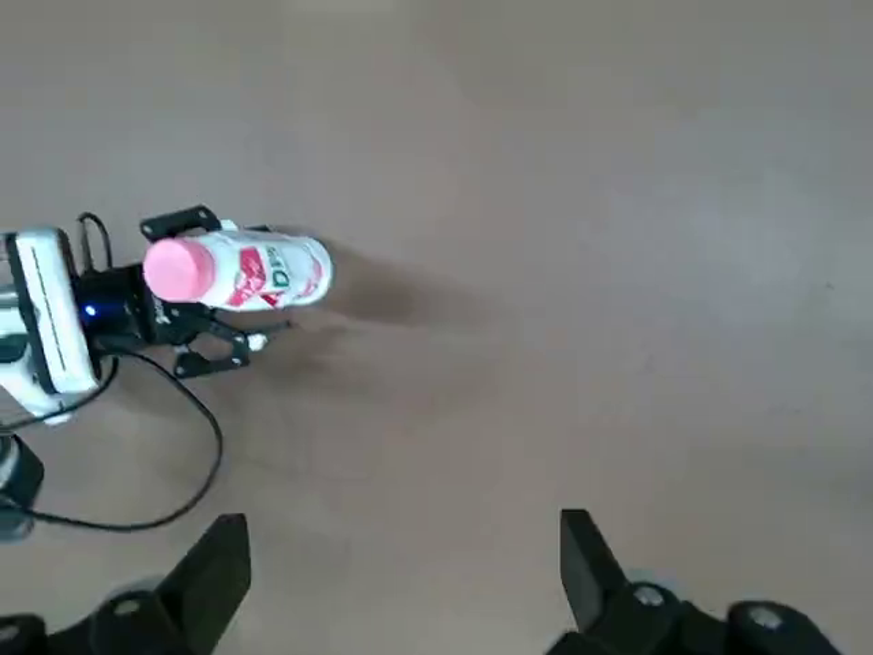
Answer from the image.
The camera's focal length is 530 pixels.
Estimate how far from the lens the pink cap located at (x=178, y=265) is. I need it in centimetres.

I'd say 32.8 centimetres.

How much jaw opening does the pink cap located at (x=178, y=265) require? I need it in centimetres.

It measures about 4.4 centimetres.

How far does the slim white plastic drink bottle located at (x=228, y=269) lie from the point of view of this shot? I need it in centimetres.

34.5 centimetres from the camera.

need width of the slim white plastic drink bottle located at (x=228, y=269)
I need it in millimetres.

I'd put it at 61 millimetres.

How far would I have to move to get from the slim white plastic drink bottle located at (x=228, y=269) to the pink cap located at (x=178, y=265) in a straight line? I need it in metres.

Estimated: 0.030 metres.

